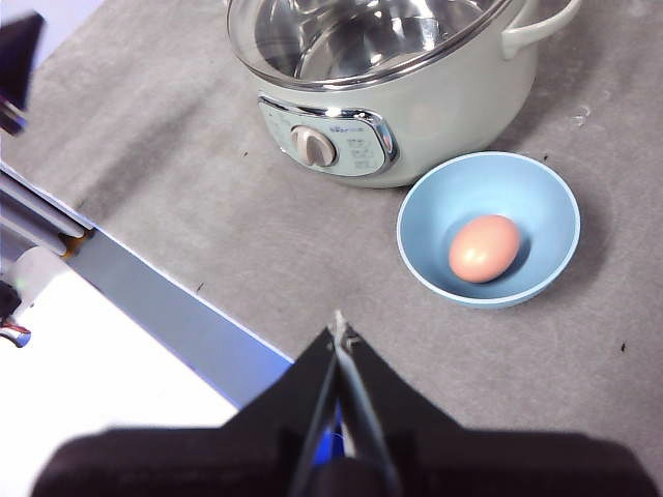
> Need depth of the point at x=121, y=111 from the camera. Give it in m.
0.61 m
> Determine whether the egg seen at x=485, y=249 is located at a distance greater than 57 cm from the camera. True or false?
False
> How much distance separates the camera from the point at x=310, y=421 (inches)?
3 in
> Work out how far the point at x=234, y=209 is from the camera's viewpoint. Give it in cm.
47 cm
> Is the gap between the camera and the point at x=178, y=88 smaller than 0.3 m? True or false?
False
